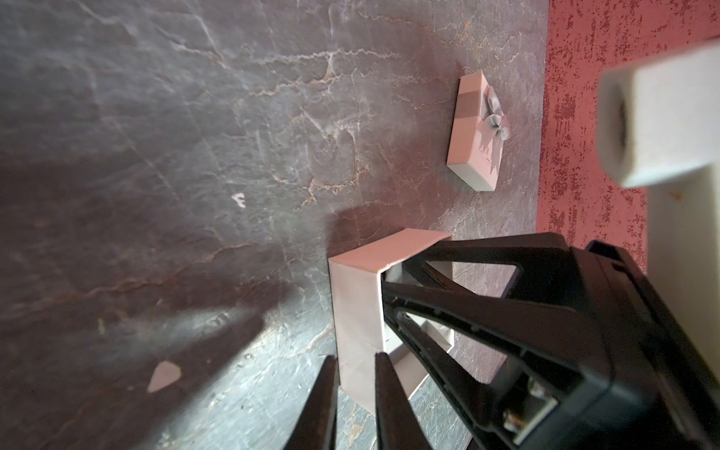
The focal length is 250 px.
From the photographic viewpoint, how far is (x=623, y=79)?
8.3 cm

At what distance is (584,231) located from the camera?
0.490m

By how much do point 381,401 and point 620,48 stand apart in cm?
64.8

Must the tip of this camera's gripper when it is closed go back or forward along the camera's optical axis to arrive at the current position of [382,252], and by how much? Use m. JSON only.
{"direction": "forward", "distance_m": 0.034}

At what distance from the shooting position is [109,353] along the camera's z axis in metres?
0.073

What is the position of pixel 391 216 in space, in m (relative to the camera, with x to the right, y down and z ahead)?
(0.022, -0.004, 0.165)

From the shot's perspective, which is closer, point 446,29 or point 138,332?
point 138,332

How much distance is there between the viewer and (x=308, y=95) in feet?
0.375

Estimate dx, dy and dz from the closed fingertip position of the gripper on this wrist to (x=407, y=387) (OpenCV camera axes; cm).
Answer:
(2.9, 3.9, 5.2)

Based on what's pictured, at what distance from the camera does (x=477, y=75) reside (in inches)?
8.27

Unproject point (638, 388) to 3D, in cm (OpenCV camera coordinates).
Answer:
(7.8, 4.3, 7.0)

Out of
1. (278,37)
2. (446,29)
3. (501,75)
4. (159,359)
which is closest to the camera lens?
(159,359)

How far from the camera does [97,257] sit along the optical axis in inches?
2.74

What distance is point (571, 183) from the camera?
1.613 feet

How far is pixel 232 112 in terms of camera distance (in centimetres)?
9.2

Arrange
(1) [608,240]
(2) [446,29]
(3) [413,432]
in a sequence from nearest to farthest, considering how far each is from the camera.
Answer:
(3) [413,432]
(2) [446,29]
(1) [608,240]

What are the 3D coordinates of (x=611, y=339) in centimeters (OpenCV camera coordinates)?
(8.1, 3.5, 8.1)

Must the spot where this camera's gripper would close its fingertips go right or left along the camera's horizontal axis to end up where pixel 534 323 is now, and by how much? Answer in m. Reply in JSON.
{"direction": "right", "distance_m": 0.061}

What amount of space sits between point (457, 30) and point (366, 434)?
11.49 inches

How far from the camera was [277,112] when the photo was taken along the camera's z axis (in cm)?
10.4

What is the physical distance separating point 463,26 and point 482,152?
10.4 cm

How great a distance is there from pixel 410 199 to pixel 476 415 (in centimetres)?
11.7

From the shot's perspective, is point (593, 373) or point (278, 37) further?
point (278, 37)

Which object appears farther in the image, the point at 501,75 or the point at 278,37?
the point at 501,75

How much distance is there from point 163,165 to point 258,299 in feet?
0.184

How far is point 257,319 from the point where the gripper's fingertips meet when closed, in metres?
0.044
